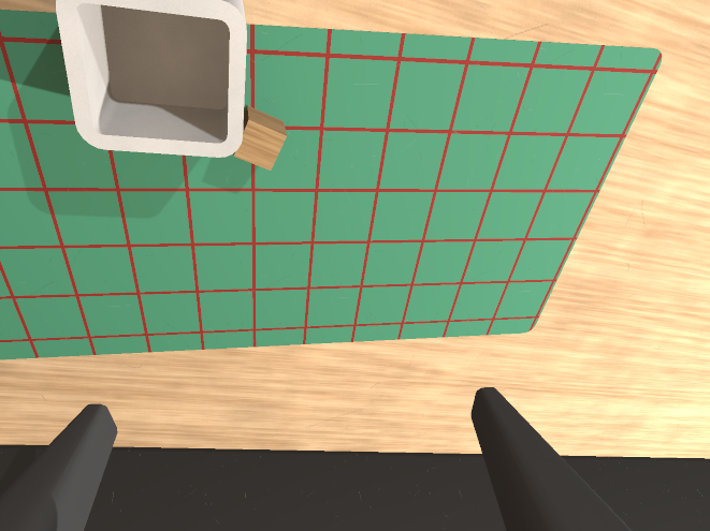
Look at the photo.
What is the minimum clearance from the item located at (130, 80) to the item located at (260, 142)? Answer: 0.4 cm
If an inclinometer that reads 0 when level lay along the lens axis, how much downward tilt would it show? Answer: 52°
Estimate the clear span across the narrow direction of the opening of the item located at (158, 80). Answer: 5.5 cm
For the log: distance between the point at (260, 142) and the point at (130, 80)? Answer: 7.5 cm
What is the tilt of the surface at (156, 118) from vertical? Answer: 0°
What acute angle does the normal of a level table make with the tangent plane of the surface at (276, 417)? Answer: 90°
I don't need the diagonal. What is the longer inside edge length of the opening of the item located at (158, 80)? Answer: 6.2 cm
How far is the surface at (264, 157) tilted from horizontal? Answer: 0°
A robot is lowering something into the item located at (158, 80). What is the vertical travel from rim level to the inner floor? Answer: 4.9 cm
